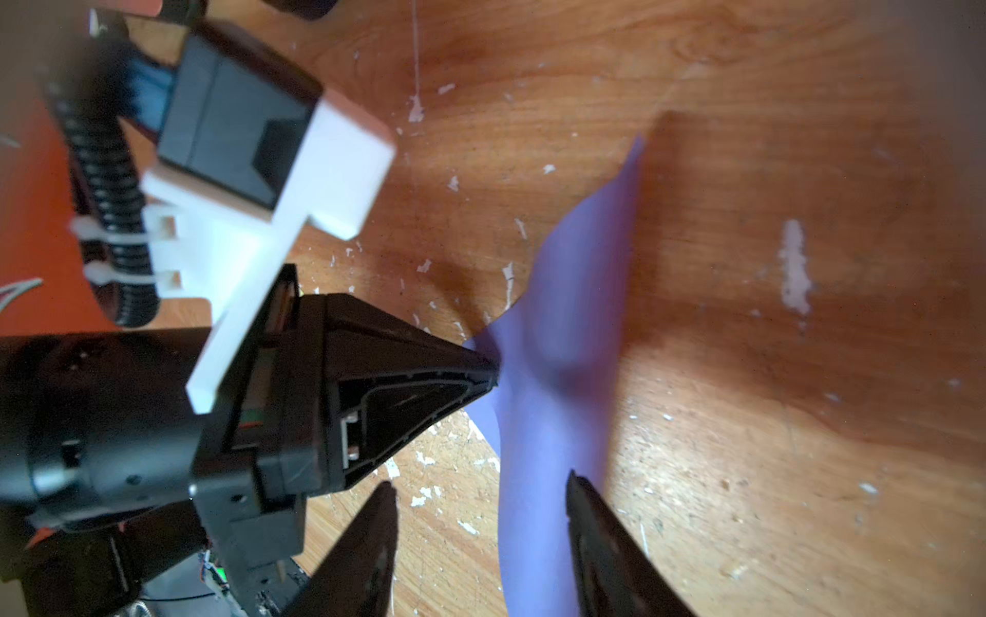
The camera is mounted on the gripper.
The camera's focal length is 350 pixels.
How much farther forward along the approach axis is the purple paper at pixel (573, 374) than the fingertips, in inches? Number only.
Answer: 2.0
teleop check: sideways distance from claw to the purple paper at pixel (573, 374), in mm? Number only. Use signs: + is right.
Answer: 36
